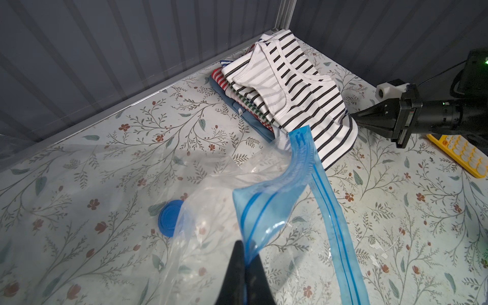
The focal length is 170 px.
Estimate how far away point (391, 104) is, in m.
0.328
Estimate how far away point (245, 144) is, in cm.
36.3
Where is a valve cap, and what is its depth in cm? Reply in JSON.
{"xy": [170, 217], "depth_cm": 26.5}
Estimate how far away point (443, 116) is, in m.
0.286
